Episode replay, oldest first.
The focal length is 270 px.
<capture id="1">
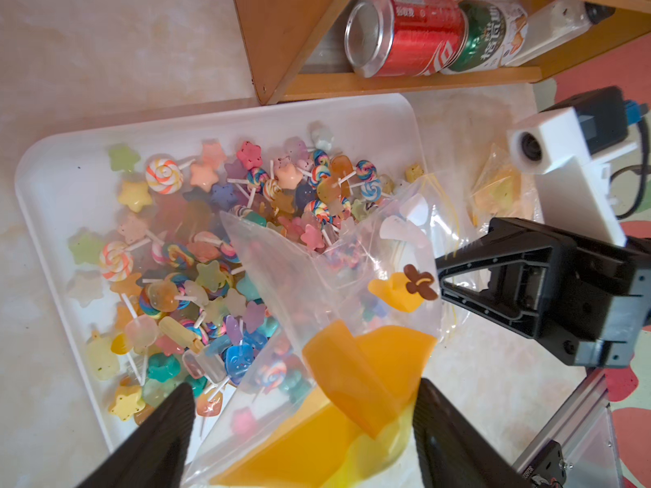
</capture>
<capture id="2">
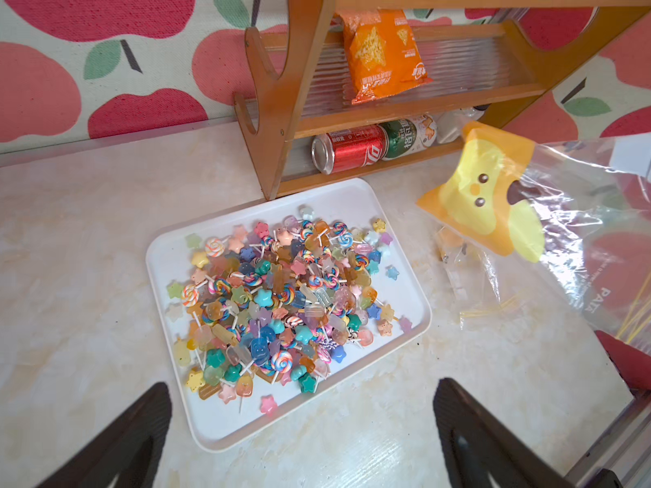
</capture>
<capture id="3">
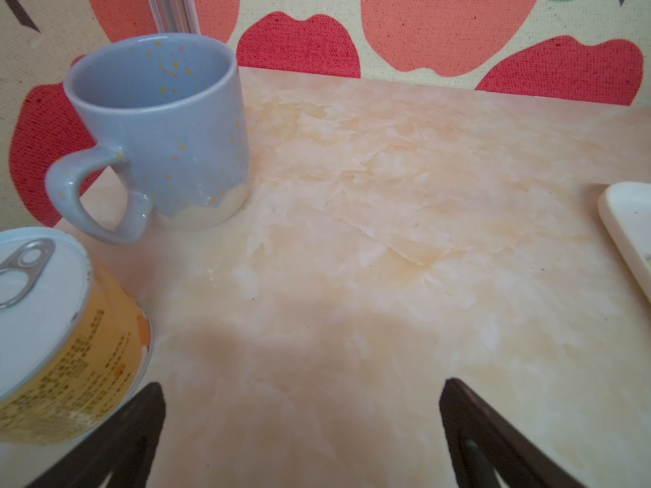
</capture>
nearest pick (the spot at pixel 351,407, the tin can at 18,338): The tin can at 18,338
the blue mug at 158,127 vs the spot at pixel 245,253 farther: The spot at pixel 245,253
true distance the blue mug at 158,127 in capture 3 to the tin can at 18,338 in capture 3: 9.7 centimetres
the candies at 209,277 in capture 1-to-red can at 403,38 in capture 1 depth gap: 5.7 centimetres
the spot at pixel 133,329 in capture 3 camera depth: 13.0 centimetres
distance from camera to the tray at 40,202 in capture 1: 17.2 centimetres
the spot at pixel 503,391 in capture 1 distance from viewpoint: 44.9 centimetres
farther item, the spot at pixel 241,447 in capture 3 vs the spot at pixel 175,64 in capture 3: The spot at pixel 175,64 in capture 3
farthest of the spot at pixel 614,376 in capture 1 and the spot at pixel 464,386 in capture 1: The spot at pixel 614,376 in capture 1
